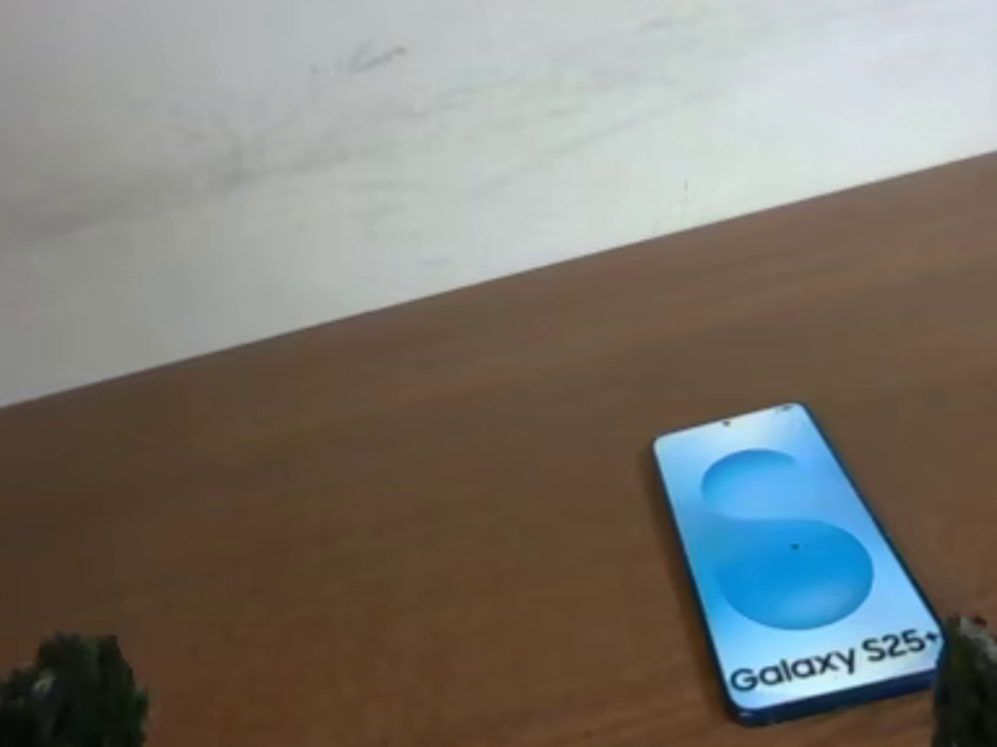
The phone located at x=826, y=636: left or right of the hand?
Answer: Easy: right.
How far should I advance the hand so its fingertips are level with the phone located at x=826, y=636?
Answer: 0.146 metres along the approach axis.
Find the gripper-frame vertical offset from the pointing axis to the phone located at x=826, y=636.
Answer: Move 0.131 metres down.
